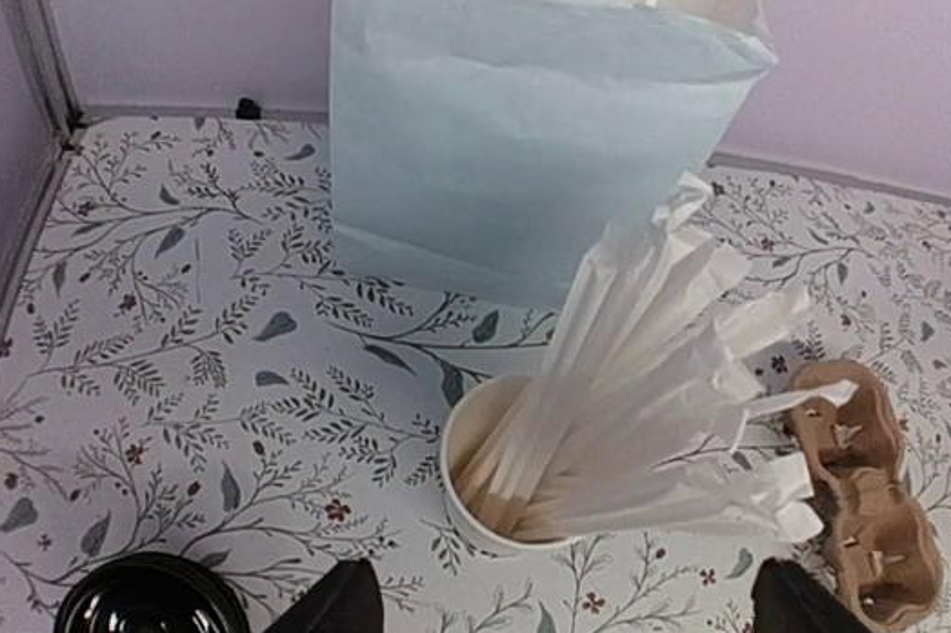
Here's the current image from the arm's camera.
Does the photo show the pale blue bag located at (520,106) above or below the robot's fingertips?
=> Above
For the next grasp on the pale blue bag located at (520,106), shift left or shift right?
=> Left
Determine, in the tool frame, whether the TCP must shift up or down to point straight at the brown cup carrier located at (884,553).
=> Down
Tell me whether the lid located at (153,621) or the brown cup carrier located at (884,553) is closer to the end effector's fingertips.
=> The lid
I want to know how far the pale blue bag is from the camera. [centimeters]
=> 29.6 centimetres
